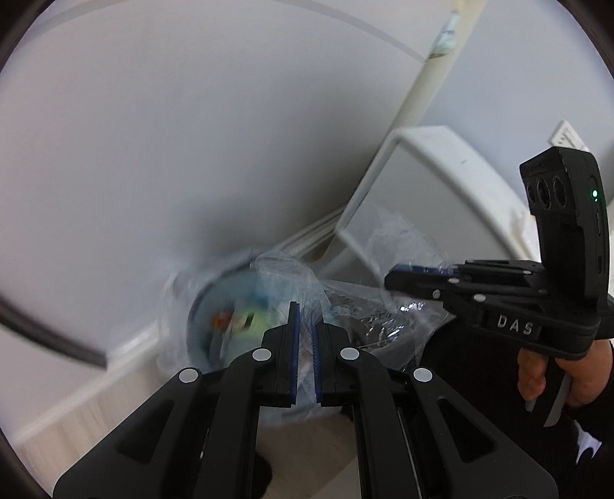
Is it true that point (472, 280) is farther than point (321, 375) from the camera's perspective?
Yes

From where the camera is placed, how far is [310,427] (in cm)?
47.9

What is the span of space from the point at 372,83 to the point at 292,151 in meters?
0.211

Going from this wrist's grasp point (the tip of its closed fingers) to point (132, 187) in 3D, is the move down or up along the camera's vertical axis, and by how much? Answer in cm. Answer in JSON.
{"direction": "up", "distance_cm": 10.7}

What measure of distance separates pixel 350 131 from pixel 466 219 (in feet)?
0.973

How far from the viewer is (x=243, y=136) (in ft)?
0.918

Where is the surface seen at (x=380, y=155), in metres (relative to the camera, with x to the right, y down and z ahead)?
(0.121, -0.155, 0.351)

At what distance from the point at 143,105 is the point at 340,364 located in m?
0.252

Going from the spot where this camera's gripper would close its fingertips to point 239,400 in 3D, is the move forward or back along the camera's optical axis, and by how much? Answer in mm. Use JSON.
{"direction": "back", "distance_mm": 77}

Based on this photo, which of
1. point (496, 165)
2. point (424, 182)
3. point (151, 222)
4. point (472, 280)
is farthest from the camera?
point (496, 165)

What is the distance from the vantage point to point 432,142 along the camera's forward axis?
323 mm

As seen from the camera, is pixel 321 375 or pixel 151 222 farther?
pixel 151 222

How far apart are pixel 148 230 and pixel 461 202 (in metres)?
0.441

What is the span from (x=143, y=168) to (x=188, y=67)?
118 millimetres

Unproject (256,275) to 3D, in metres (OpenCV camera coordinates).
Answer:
(-0.078, 0.038, 0.374)

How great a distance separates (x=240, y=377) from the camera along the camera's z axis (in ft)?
0.208

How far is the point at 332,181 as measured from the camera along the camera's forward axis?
58.4cm

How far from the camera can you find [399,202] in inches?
14.60

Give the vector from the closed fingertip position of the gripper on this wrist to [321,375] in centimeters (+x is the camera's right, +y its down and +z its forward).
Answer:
(0.5, 0.6, -6.1)

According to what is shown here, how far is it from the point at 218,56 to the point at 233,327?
1.185 ft

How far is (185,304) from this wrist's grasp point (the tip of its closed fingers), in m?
0.234

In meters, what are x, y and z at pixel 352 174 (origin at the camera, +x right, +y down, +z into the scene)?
(0.132, -0.217, 0.637)

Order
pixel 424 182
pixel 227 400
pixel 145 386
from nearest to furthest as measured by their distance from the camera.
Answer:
pixel 227 400 → pixel 424 182 → pixel 145 386

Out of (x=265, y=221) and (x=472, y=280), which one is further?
(x=265, y=221)

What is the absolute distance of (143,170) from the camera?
0.676 feet

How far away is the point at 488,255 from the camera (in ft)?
0.926

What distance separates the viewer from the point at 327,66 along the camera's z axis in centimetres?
26.3
